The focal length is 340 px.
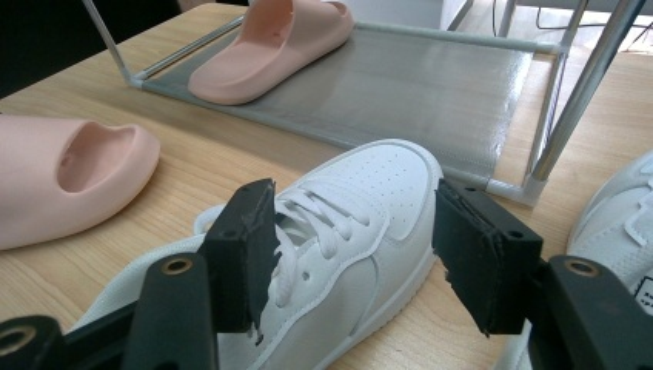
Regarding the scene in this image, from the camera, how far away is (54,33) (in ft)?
3.437

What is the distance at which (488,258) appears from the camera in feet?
0.241

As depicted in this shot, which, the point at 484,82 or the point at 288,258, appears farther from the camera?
the point at 484,82

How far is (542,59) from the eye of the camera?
0.388 m

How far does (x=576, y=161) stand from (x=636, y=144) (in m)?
0.058

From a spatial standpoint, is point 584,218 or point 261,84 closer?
point 584,218

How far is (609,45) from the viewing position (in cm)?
16.3

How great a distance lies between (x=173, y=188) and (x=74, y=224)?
7.7 cm

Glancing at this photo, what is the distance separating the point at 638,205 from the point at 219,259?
0.168 metres

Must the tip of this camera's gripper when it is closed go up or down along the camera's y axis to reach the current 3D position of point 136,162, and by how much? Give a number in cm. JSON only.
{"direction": "up", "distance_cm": 2.5}

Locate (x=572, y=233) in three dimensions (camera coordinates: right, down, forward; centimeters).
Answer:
(16.6, 3.3, 22.3)

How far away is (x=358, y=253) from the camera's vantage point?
152 mm

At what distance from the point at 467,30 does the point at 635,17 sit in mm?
1990

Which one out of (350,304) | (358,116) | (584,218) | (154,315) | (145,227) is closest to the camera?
(154,315)

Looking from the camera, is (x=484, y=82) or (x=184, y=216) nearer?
(x=184, y=216)

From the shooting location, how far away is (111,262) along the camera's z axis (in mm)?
249

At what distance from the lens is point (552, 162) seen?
0.711ft

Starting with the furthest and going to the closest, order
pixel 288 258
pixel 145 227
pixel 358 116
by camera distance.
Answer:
pixel 358 116
pixel 145 227
pixel 288 258

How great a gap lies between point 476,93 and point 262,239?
0.336m

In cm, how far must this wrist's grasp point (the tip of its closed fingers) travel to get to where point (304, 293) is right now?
4.0

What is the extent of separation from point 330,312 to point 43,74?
1.349m

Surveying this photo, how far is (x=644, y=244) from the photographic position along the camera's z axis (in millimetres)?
110

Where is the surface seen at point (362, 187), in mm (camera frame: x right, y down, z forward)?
(21, 2, 190)

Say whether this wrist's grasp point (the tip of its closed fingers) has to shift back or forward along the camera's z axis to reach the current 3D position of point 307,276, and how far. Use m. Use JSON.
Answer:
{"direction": "forward", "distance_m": 0.018}

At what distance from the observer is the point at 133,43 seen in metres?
0.543

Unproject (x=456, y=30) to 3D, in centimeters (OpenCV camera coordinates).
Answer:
(74.2, -87.2, 188.4)

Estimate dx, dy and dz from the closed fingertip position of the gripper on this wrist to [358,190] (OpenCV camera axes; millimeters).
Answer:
(9, -3, 74)
